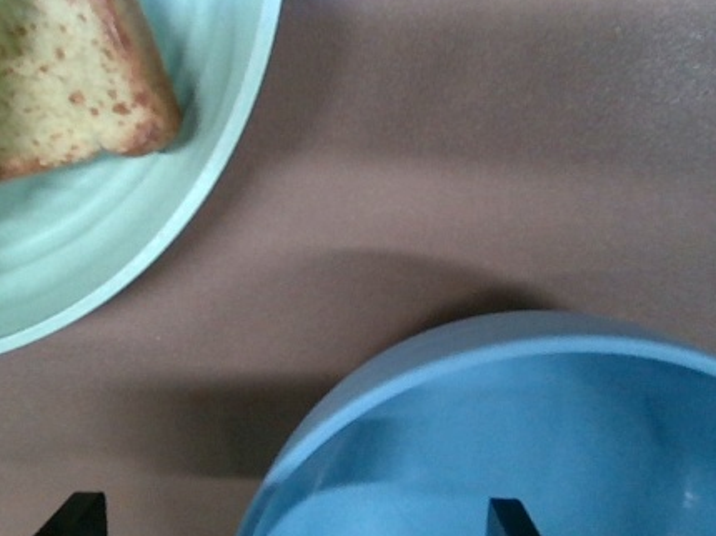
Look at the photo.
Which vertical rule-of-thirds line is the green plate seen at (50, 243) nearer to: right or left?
left
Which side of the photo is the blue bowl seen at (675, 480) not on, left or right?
left
